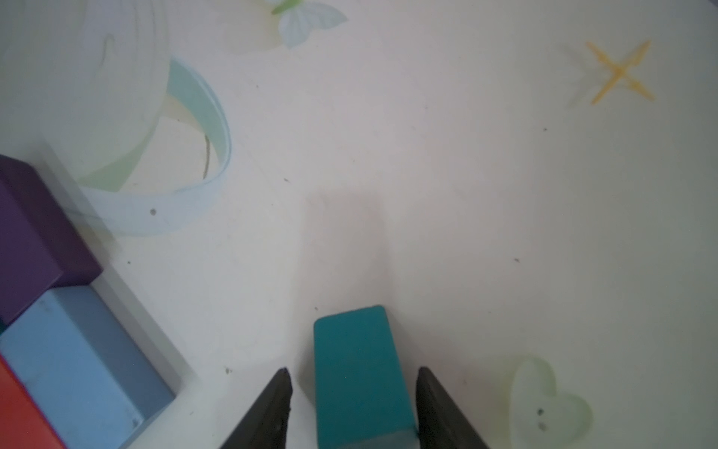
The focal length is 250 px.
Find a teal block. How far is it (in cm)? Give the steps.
Pixel: (365, 414)
Opposite edges: (315, 380), (402, 376)
Size in the image = √((402 - 315)² + (380 - 376)²) = 87 px
Real size ≈ 2.8 cm
Depth = focal length · real size / size in the image = 250 · 2.8 / 87 = 8.0 cm
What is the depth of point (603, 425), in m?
0.10
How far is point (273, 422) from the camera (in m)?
0.07
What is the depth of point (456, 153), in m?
0.11
